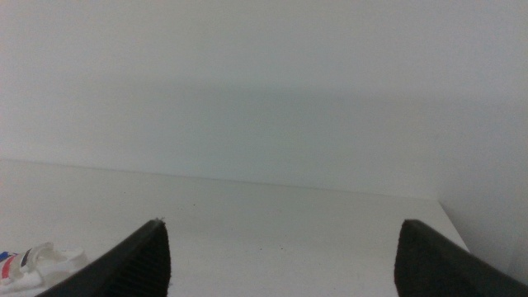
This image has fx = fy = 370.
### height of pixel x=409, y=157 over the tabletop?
About 7.7 cm.

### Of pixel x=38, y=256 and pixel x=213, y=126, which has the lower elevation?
Pixel x=38, y=256.

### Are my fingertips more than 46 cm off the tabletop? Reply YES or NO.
NO.

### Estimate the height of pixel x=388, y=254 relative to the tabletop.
About 0.0 cm.

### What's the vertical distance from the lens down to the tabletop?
About 27.7 cm.

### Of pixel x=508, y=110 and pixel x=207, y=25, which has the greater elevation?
Pixel x=207, y=25.

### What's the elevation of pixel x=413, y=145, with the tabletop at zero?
About 9.9 cm.

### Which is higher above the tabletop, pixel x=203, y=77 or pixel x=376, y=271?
Pixel x=203, y=77.

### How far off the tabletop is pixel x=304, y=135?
About 10.1 cm.

